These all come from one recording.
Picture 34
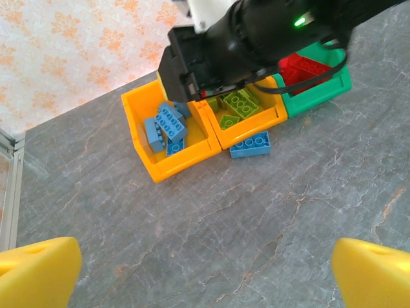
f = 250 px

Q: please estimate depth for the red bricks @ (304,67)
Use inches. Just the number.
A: 17.8
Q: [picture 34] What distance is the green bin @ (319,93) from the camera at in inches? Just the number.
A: 16.4
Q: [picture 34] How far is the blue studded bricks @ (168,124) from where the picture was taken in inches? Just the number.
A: 17.4
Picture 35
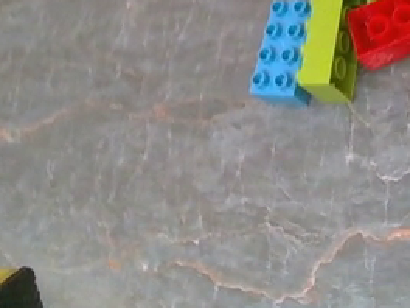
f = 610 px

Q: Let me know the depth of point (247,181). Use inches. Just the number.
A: 14.7
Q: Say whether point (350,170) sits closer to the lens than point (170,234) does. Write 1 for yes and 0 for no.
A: 1
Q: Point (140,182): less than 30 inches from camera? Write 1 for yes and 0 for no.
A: 1
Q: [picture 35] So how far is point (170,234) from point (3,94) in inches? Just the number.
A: 9.0
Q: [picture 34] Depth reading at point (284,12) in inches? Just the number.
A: 6.6
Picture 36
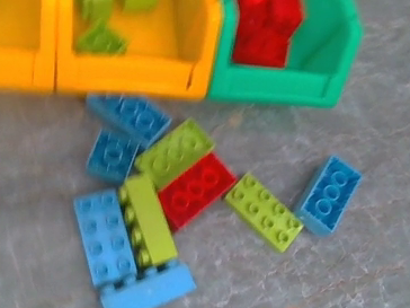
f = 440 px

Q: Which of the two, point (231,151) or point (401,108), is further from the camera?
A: point (401,108)
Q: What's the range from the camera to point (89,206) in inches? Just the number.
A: 12.2
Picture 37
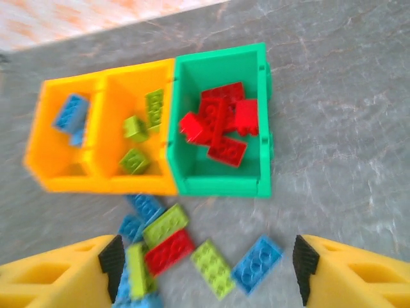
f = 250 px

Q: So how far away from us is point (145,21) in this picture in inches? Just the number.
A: 19.3
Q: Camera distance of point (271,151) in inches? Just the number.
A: 10.8
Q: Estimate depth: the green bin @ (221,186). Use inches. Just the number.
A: 12.1
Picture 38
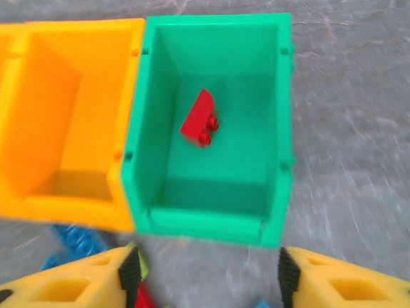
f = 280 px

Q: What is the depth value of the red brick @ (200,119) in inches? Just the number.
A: 10.0
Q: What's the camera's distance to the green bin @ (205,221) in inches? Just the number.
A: 8.7
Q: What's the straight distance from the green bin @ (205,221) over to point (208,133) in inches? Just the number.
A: 3.2
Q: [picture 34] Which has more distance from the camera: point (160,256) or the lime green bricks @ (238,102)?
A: lime green bricks @ (238,102)
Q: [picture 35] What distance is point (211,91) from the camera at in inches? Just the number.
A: 16.1
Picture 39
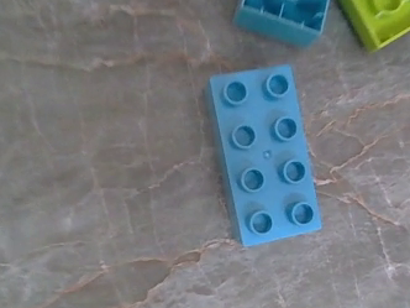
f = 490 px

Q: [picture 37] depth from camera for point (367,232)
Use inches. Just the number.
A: 11.2
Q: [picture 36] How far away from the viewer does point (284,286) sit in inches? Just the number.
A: 13.9
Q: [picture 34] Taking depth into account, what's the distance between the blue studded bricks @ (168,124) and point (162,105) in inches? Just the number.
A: 2.7
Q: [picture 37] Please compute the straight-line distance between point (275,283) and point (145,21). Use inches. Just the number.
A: 19.7
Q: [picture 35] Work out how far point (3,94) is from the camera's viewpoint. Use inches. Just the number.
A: 21.4
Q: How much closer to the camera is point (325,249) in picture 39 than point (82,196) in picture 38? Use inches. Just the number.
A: 3.5
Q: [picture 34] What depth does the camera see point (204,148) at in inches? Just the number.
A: 15.9
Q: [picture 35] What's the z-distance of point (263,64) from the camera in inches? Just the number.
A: 14.4
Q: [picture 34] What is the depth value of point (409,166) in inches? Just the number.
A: 13.9
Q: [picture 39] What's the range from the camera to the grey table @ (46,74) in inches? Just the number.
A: 7.6
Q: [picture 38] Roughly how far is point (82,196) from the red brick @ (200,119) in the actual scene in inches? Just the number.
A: 5.8
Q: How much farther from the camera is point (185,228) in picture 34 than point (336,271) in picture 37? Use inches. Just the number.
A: 12.2
